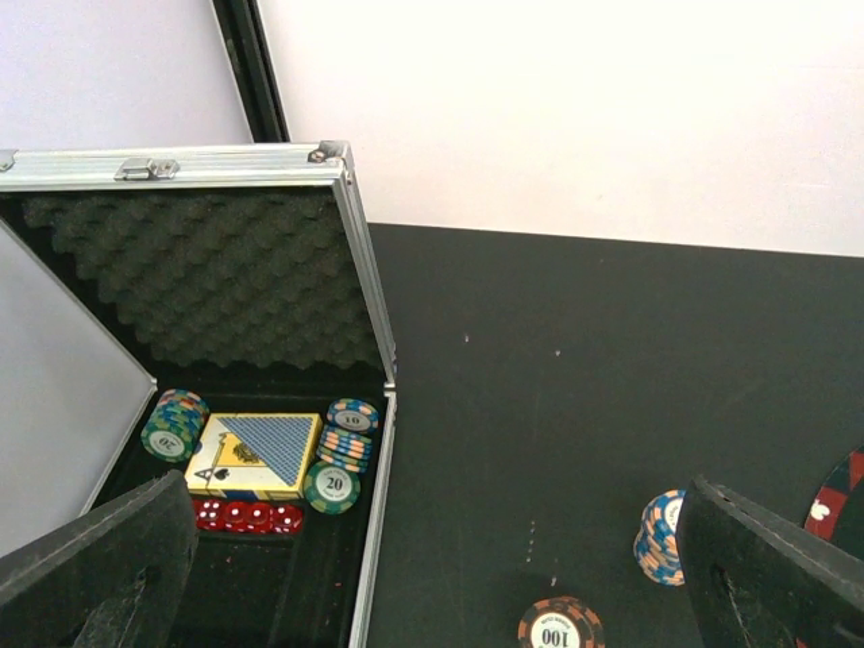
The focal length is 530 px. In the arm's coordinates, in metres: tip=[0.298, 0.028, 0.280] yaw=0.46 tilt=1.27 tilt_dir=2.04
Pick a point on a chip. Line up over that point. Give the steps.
Chip: at (331, 489)
Spot straight below the gripper: below the image
Gap right in the image ≈ -0.083 m
Gap up in the image ≈ 0.147 m
Image right, in the arm's axes = (cos(yaw), sin(yaw)) = (cos(0.46), sin(0.46)) = (0.896, 0.444)
Image up, in the arm's axes = (-sin(yaw), cos(yaw)) = (-0.444, 0.896)
Move = gap right * image right + gap up * image up = -0.083 * (0.896, 0.444) + 0.147 * (-0.444, 0.896) = (-0.140, 0.095) m
New position = tip + move = (0.298, 0.028) + (-0.140, 0.095) = (0.158, 0.123) m
Length of the move = sqrt((-0.140)^2 + 0.095^2) = 0.169 m
Lined up before the move (within 0.02 m)? 0.169 >= 0.02, so no
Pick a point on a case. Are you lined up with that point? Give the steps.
Case: at (220, 262)
Spot straight below the gripper: below the image
Gap right in the image ≈ -0.139 m
Gap up in the image ≈ 0.221 m
Image right, in the arm's axes = (cos(yaw), sin(yaw)) = (cos(0.46), sin(0.46)) = (0.896, 0.444)
Image up, in the arm's axes = (-sin(yaw), cos(yaw)) = (-0.444, 0.896)
Move = gap right * image right + gap up * image up = -0.139 * (0.896, 0.444) + 0.221 * (-0.444, 0.896) = (-0.223, 0.136) m
New position = tip + move = (0.298, 0.028) + (-0.223, 0.136) = (0.075, 0.164) m
Length of the move = sqrt((-0.223)^2 + 0.136^2) = 0.261 m
Lined up (within 0.02 m)? 0.261 >= 0.02, so no
